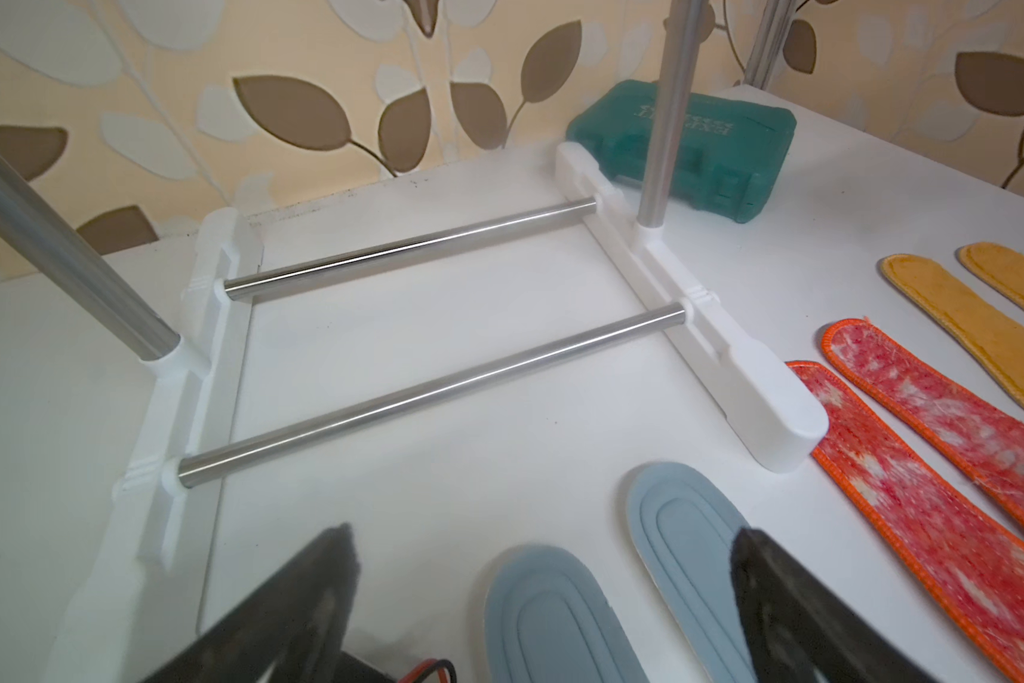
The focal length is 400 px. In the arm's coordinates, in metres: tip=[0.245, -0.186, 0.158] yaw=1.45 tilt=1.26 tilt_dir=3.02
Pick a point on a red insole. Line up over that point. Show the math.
Red insole: at (1001, 462)
Going straight down, the gripper lands at: (543, 658)
Gap right in the picture ≈ 0.296 m
Gap up in the picture ≈ 0.092 m
Picture right, in the arm's axes = (cos(yaw), sin(yaw)) = (cos(1.45), sin(1.45)) = (0.121, 0.993)
Picture up, in the arm's axes = (-sin(yaw), cos(yaw)) = (-0.993, 0.121)
Move = gap right × picture right + gap up × picture up = 0.296 × (0.121, 0.993) + 0.092 × (-0.993, 0.121) = (-0.056, 0.305) m
New position = tip + move = (0.245, -0.186) + (-0.056, 0.305) = (0.189, 0.119) m
Distance to move = √((-0.056)² + 0.305²) = 0.310 m
Lined up before the move (within 0.02 m)? 0.310 ≥ 0.02, so no
